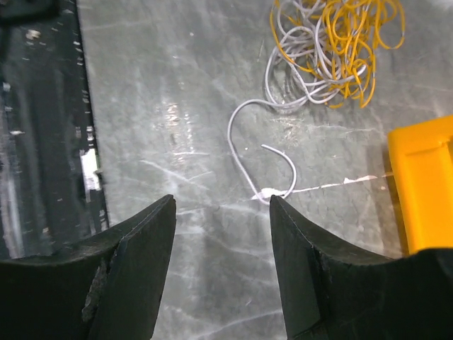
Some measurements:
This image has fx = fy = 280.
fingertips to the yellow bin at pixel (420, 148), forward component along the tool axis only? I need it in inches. 0.9 inches
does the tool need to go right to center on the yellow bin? Yep
